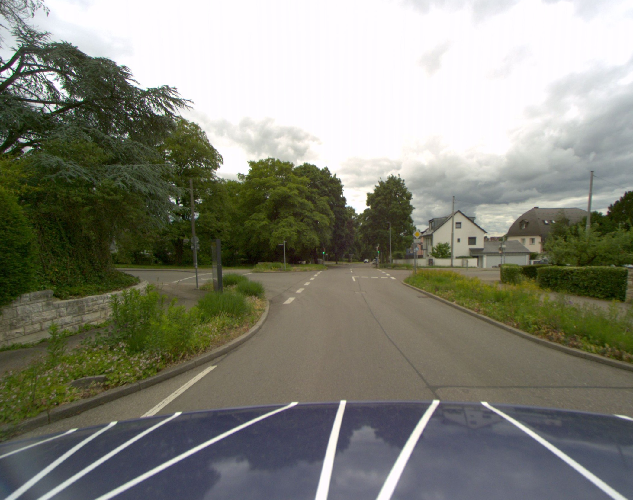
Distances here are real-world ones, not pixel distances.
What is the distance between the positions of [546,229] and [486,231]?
14835 mm

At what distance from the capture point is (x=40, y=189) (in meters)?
7.56

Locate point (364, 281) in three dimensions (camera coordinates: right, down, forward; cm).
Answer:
(350, 225, 1896)

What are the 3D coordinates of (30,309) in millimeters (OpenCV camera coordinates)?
(-5278, 1123, 5672)

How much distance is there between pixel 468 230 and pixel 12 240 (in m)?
47.1

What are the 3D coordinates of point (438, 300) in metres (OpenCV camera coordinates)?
(4.86, 2.01, 10.32)

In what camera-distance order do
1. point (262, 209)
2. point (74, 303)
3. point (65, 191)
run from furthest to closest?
point (262, 209)
point (65, 191)
point (74, 303)

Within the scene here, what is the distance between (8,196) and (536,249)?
202 feet

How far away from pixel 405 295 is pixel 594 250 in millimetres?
13435

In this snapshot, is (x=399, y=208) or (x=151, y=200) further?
(x=399, y=208)

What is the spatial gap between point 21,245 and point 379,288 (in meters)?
13.6

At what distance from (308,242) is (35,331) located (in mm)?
29751

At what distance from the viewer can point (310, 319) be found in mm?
7918

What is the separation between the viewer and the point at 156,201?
1237cm

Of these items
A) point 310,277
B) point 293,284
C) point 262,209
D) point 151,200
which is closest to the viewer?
point 151,200

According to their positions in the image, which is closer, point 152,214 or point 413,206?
point 152,214

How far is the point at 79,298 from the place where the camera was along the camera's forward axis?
7227 mm

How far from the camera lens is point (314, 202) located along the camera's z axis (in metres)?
42.8

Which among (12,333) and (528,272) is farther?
(528,272)

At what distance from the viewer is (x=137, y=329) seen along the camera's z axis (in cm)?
483

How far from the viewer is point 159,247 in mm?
39183

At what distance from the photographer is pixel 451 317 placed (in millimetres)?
7814

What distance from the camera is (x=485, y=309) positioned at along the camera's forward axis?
282 inches
